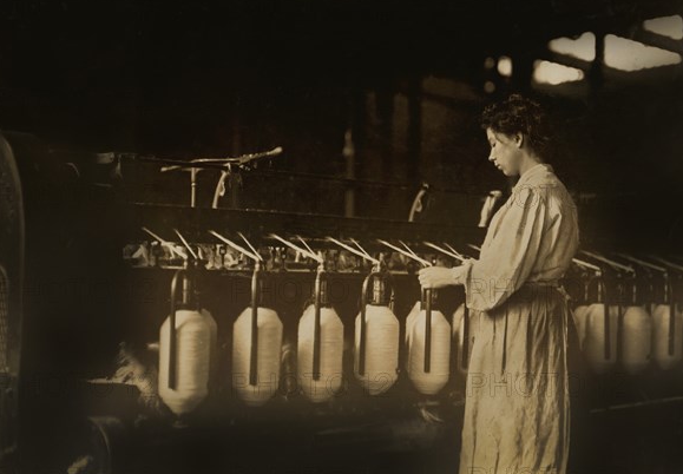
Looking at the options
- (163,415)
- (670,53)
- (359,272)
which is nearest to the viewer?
(163,415)

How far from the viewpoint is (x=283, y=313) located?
8.90 ft

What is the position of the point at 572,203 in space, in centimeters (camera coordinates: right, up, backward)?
(79, 12, -278)

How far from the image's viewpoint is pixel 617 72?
335cm

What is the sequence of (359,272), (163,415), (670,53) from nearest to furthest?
(163,415) < (359,272) < (670,53)

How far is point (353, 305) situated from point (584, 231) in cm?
106

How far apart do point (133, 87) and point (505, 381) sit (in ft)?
5.10

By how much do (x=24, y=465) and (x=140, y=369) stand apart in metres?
0.38

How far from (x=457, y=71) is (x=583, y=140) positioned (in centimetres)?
58

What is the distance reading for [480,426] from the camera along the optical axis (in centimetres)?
276

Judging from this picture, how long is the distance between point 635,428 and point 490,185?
1.17 m

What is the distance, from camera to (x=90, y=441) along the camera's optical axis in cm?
222

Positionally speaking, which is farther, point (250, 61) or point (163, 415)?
point (250, 61)

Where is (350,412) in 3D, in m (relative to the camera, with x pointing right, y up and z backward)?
(0.03, -0.57, -2.64)

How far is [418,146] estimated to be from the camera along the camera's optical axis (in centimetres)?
326

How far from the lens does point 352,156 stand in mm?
3192

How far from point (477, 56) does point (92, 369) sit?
190 cm

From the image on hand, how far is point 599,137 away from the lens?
334cm

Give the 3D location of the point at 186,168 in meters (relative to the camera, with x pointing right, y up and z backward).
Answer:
(-0.50, 0.22, -2.65)

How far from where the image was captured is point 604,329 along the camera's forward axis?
3124mm

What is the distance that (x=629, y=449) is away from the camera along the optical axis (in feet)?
10.8

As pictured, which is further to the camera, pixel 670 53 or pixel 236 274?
pixel 670 53

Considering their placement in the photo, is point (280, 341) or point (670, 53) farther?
point (670, 53)
